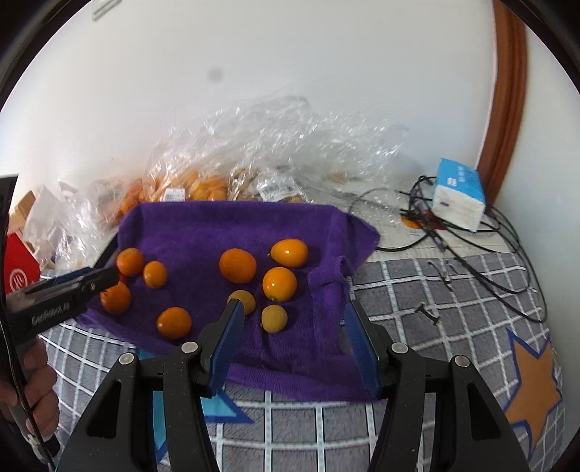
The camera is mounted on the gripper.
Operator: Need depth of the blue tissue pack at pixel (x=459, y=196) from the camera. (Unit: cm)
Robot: 25.9
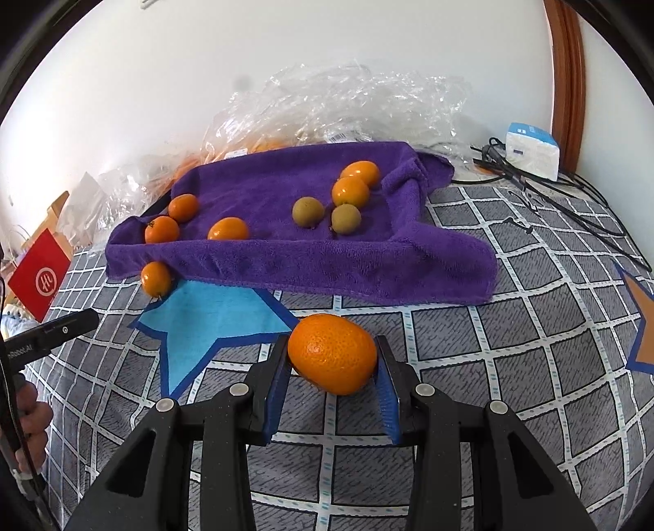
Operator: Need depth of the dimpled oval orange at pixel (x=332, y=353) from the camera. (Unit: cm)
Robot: 9.4
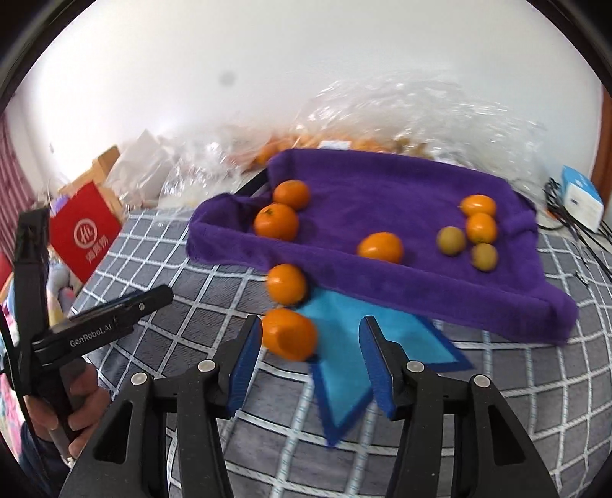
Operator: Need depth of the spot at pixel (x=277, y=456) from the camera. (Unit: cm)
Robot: 10.5
